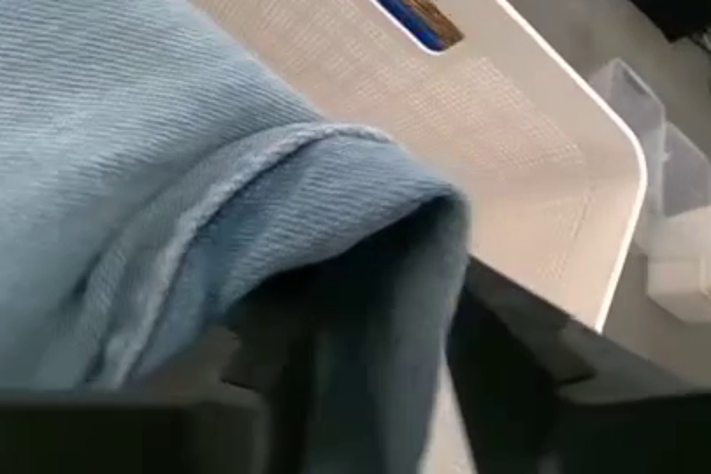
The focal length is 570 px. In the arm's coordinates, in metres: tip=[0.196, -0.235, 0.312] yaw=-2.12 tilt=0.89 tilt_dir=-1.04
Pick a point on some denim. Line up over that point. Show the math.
Denim: at (353, 239)
Going straight down, the gripper lands at: (373, 276)
Error right in the picture ≈ -0.018 m
Error up in the picture ≈ -0.001 m
Picture right, in the arm's axes = (cos(yaw), sin(yaw)) = (cos(-2.12), sin(-2.12)) = (-0.522, -0.853)
Picture up, in the arm's axes = (-sin(yaw), cos(yaw)) = (0.853, -0.522)
Move = error right × picture right + error up × picture up = -0.018 × (-0.522, -0.853) + (-0.001) × (0.853, -0.522) = (0.009, 0.016) m
Target = tip + move = (0.196, -0.235) + (0.009, 0.016) = (0.205, -0.219) m
Length of the move = √(0.009² + 0.016²) = 0.018 m
Lined up before the move (within 0.02 m)? 0.018 < 0.02, so yes
